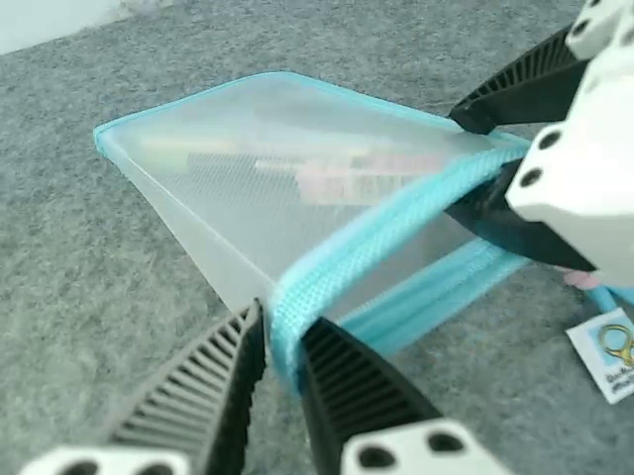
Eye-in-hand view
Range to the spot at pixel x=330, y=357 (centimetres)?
9.5 centimetres

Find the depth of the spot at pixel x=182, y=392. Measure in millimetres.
85 millimetres

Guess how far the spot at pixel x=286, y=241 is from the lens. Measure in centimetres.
15.9 centimetres

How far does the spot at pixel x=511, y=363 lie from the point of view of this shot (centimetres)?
15.8 centimetres

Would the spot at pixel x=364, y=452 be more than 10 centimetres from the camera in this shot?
no

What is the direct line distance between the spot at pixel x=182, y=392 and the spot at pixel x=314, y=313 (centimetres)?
3.6 centimetres

